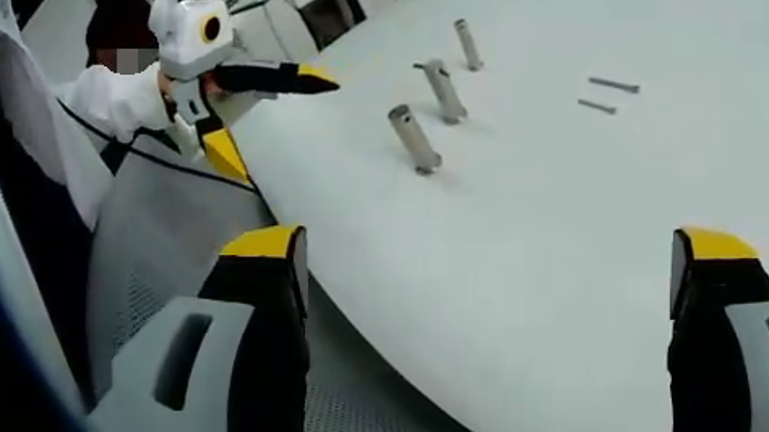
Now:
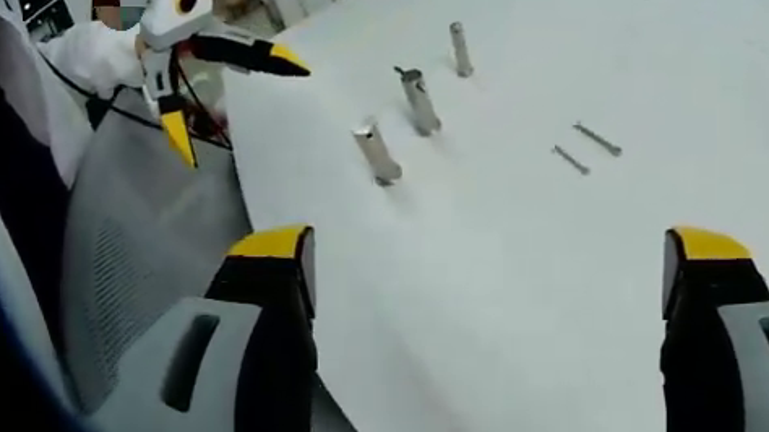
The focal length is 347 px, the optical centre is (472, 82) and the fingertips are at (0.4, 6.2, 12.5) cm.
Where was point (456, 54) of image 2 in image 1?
[465, 50]
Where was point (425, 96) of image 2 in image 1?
[449, 81]
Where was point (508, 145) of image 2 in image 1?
[535, 110]
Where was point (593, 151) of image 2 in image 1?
[613, 95]
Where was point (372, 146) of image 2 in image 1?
[411, 133]
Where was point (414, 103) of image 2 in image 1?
[439, 92]
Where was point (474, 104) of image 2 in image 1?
[492, 87]
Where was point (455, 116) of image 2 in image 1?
[477, 101]
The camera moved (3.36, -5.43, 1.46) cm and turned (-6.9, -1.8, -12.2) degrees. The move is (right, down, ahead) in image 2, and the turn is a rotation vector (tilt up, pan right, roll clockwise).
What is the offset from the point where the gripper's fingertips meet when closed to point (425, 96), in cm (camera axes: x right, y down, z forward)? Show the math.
In image 1: (449, 81)
Lens distortion: small
Without the rotation = (449, 81) rotated by (6.9, 1.8, 12.2) degrees = (465, 36)
Parallax in y = 36 - 96 = -60 px
Pixels from centre = 36 - 82 = -46 px
Depth = (focal length * move down - pixels from centre * move ahead) / parallax = (347 * (-5.43) - (-46) * 1.46) / (-60) = (-1884.21 - (-67.16)) / (-60) = -1817.05 / (-60) = 30.3 cm
Right of the camera = (x - centre x) * depth / focal length = (425 - 472) * 30.3 / 347 = -4.1 cm
Down from the camera = (y - centre y) * depth / focal length = (96 - 82) * 30.3 / 347 = 1.2 cm
From the fingertips = (right, down, depth) - fingertips = (-4.1, 1.2, 30.3) - (0.4, 6.2, 12.5) = (-4.5, -5.0, 17.8) cm
Between the fingers? no
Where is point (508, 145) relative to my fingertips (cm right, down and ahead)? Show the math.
In image 1: (535, 110)
Lens distortion: small
Without the rotation = (535, 110) rotated by (6.9, 1.8, 12.2) degrees = (543, 82)
Parallax in y = 82 - 145 = -63 px
Pixels from centre = 82 - 82 = 0 px
Depth = (focal length * move down - pixels from centre * move ahead) / parallax = (347 * (-5.43) - 0 * 1.46) / (-63) = (-1884.21 - 0) / (-63) = -1884.21 / (-63) = 29.9 cm
Right of the camera = (x - centre x) * depth / focal length = (508 - 472) * 29.9 / 347 = 3.1 cm
Down from the camera = (y - centre y) * depth / focal length = (145 - 82) * 29.9 / 347 = 5.4 cm
From the fingertips = (right, down, depth) - fingertips = (3.1, 5.4, 29.9) - (0.4, 6.2, 12.5) = (2.7, -0.8, 17.4) cm
Between the fingers? no
